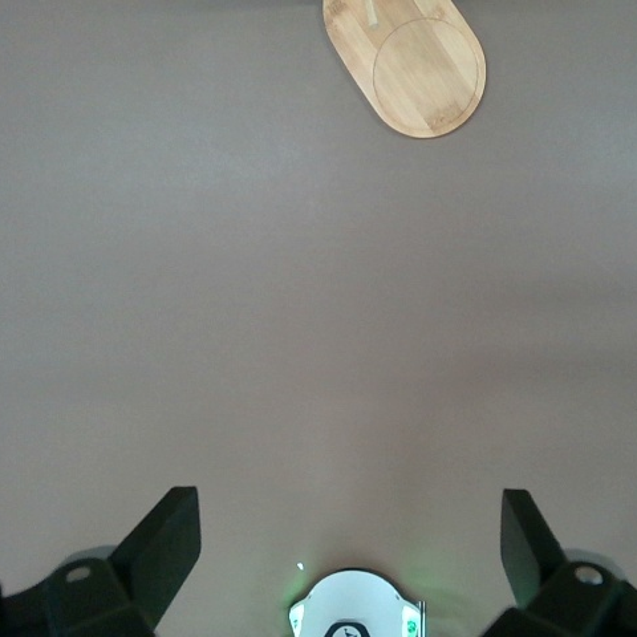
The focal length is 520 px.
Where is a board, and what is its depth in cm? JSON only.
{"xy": [412, 53], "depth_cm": 58.1}
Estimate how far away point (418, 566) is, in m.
0.732
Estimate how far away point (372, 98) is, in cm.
59.2
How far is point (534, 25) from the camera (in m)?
0.580
